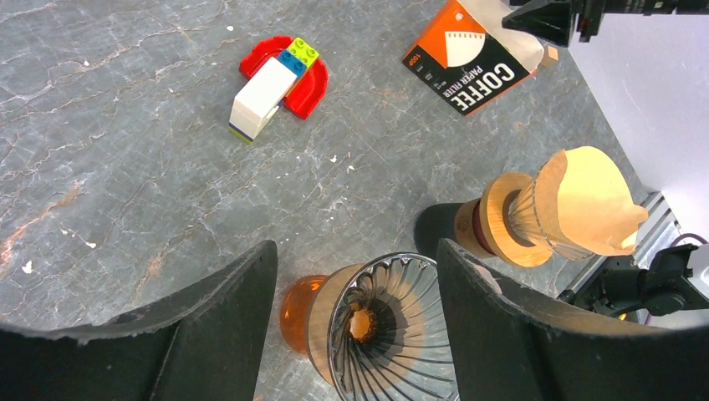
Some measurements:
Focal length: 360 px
Tell me how much farther the gripper must advance to line up with the brown paper coffee filter at [589, 213].
9.6 centimetres
How far ahead, along the approach direction, is the orange box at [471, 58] from the gripper fingers?
37.0 centimetres
how far is the brown paper coffee filter at [589, 213] off the gripper centerline, left or right?
right by 18.9 centimetres
